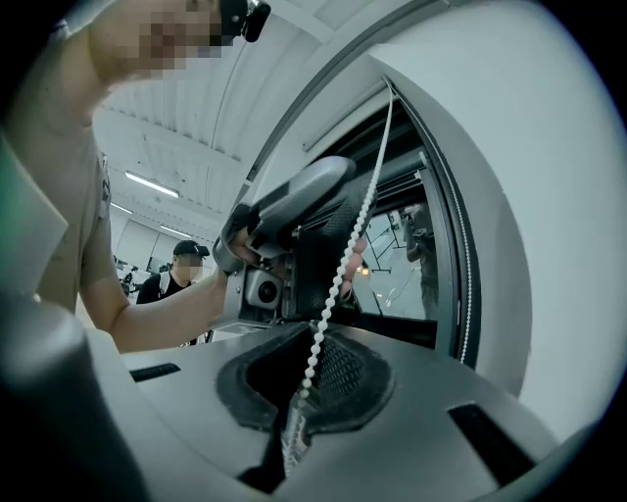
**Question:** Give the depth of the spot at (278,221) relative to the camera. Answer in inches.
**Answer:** About 4.8in.

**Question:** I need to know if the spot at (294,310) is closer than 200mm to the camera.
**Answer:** Yes.

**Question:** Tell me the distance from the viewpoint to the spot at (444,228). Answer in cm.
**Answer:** About 27.4cm.

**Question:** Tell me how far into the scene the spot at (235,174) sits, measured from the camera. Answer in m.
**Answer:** About 1.690m.

